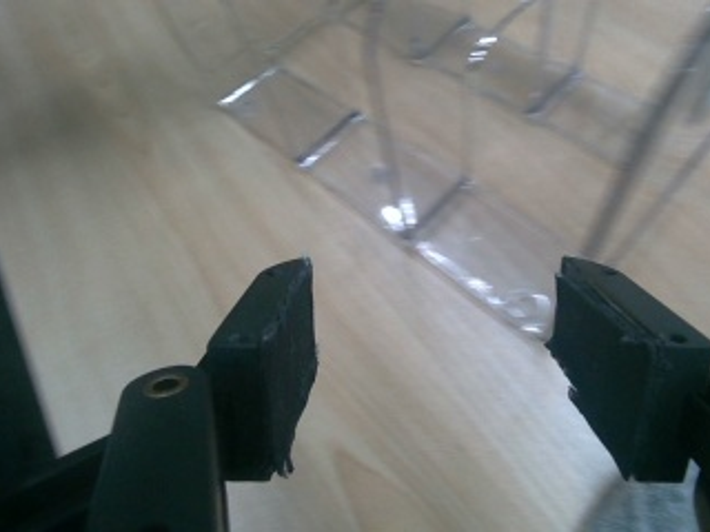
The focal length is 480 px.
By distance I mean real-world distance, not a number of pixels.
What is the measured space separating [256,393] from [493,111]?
235 millimetres

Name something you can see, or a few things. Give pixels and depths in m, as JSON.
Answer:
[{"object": "organizer", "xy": [413, 167], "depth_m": 0.253}]

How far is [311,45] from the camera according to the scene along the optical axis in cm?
31.7

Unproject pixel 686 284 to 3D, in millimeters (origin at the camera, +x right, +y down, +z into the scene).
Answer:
(142, 8, 195)

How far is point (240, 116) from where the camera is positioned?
298 millimetres

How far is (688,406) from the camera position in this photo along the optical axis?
0.065m

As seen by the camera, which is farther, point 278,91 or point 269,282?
point 278,91

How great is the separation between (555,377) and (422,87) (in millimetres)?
180

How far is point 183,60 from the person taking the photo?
0.335m

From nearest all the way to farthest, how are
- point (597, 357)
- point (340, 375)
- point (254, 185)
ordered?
point (597, 357), point (340, 375), point (254, 185)

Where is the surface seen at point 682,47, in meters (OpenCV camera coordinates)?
(0.184, -0.123, 0.255)

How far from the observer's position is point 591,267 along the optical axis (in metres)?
0.090

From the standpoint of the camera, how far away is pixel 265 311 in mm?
80

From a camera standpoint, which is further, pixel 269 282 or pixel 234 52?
pixel 234 52

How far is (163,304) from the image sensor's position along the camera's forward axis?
0.245m

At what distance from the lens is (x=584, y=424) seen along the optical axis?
0.179m

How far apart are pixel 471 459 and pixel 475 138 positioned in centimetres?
16.2

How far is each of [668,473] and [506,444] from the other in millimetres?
120
